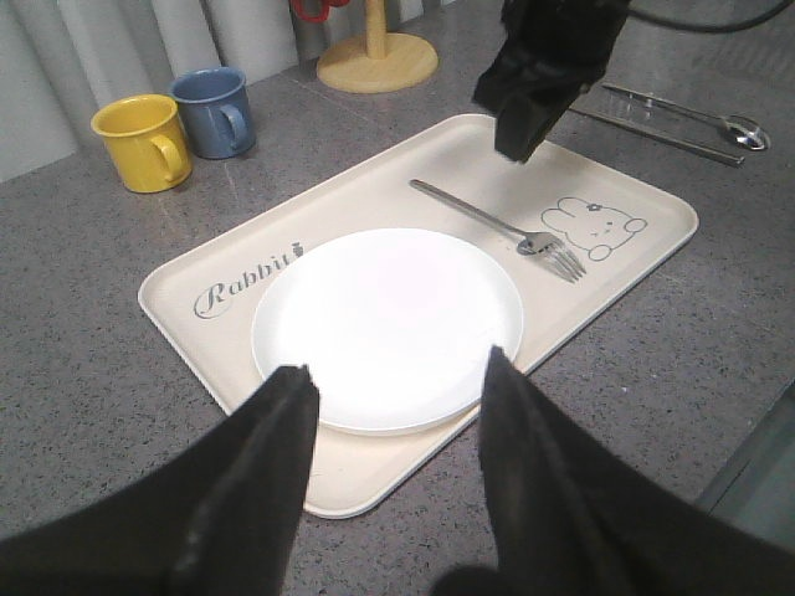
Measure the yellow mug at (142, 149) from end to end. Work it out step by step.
Actual size ≈ 9.3 cm
Edges: (129, 96), (153, 192)
Size in pixels = √((153 − 129)² + (192 − 96)²) = 99 px
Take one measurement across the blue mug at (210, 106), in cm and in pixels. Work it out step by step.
Actual size ≈ 9.1 cm
Edges: (204, 70), (220, 158)
Size in pixels = √((220 − 204)² + (158 − 70)²) = 89 px
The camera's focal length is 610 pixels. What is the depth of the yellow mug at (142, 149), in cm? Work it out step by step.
Depth = focal length × actual size / size in pixels = 610 × 9.3 / 99 = 57.3 cm
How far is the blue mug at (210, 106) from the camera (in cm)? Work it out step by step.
Depth = focal length × actual size / size in pixels = 610 × 9.1 / 89 = 62.4 cm
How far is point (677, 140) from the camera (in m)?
0.58
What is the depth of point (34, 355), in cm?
43.9
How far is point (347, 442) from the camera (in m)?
0.36
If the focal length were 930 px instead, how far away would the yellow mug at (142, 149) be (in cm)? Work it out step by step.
Depth = focal length × actual size / size in pixels = 930 × 9.3 / 99 = 87.4 cm
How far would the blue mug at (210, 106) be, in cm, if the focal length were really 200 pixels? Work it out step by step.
Depth = focal length × actual size / size in pixels = 200 × 9.1 / 89 = 20.4 cm
